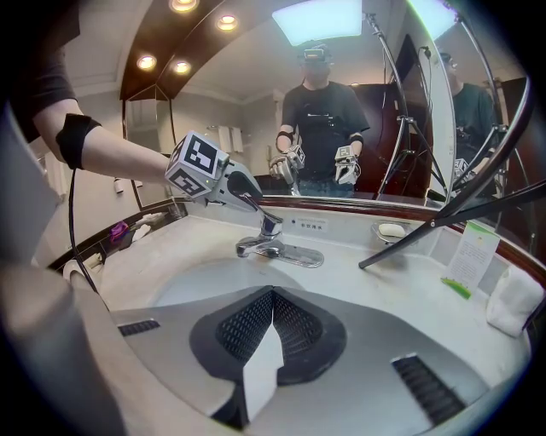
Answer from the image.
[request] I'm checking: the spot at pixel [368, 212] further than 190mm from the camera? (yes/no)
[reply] Yes
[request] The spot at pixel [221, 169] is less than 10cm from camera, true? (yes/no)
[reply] No
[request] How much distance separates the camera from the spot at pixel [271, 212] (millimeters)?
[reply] Roughly 431mm
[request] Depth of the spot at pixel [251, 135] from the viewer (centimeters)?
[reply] Roughly 176.2cm
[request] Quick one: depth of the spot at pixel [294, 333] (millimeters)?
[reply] Roughly 77mm
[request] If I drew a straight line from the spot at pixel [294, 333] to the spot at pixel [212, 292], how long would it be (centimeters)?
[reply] Roughly 24.2cm
